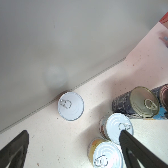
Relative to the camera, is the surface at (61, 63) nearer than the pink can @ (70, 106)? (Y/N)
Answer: Y.
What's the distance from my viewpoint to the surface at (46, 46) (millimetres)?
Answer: 100 millimetres.
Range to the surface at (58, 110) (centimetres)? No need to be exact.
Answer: Around 25 centimetres.
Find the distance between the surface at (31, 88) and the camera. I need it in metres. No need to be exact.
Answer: Around 0.16 metres.
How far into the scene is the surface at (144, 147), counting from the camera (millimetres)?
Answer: 75 millimetres from the camera.
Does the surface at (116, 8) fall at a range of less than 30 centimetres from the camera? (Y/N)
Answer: Y.
